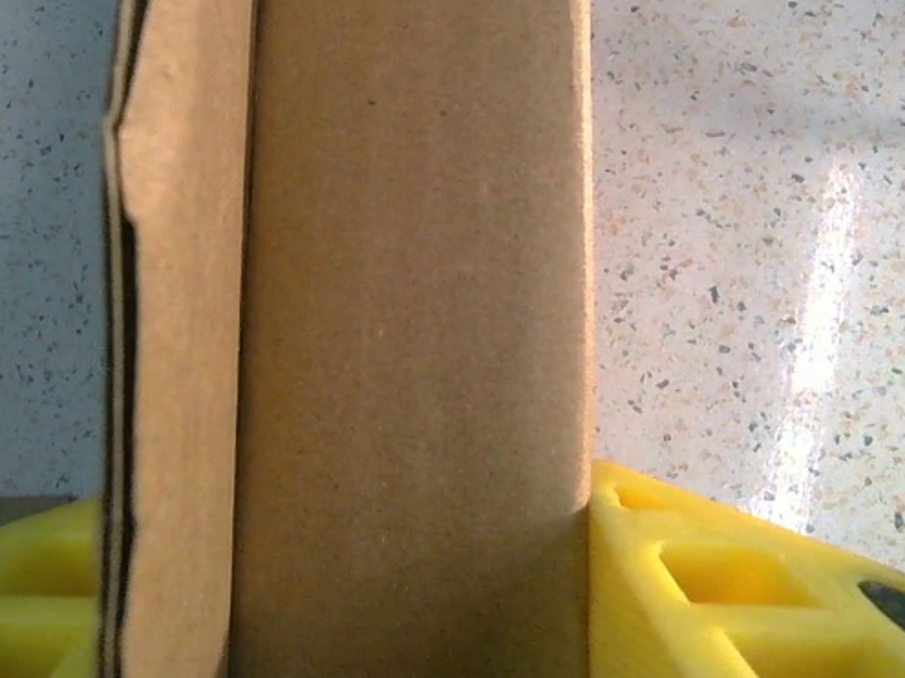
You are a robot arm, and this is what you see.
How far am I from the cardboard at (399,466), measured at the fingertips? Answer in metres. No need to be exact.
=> 0.02 m
